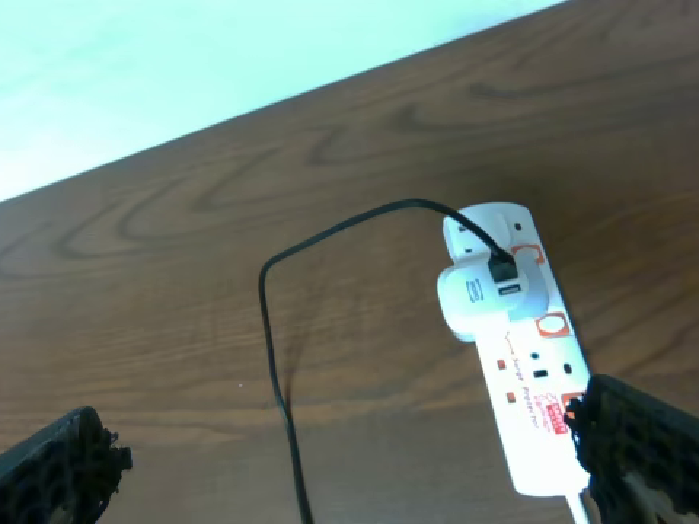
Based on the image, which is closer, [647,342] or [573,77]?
[647,342]

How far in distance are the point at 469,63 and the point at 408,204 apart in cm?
16.3

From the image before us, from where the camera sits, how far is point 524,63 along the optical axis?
0.444 metres

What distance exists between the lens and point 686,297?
1.118ft

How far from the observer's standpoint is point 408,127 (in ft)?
1.496

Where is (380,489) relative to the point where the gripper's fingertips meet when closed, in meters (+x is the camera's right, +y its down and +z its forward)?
(0.027, 0.129, 0.245)

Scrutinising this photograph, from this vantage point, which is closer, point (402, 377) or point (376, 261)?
point (402, 377)

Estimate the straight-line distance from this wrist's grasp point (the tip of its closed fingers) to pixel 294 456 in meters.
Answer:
0.297

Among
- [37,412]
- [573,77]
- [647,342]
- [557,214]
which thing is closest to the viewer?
[647,342]

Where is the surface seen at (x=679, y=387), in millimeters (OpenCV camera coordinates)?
(216, 83, 319)

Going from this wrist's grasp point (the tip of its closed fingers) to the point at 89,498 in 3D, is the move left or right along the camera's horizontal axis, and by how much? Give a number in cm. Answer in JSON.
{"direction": "left", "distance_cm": 4.4}

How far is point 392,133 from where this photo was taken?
0.458m

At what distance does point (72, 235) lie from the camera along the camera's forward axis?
0.538 metres

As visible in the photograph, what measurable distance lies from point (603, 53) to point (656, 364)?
0.272 m

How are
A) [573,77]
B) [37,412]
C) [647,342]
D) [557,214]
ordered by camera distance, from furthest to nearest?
[37,412]
[573,77]
[557,214]
[647,342]

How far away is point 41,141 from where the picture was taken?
20.66 inches

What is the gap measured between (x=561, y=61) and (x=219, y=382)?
1.375ft

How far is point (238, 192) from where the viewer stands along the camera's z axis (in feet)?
1.604

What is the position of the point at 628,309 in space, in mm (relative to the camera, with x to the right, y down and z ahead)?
(199, 34, 347)

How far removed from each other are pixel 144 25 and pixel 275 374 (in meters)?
0.345

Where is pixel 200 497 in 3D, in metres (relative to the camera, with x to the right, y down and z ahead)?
(-0.121, 0.190, 0.374)

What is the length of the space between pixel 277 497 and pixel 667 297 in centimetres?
32.0

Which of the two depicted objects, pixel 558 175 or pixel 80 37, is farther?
pixel 80 37

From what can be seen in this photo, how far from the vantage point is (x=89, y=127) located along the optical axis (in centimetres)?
52.0

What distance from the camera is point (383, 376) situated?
0.372m

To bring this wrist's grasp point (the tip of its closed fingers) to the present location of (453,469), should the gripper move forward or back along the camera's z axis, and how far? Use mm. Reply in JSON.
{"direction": "forward", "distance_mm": 236}

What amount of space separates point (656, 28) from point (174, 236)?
19.26 inches
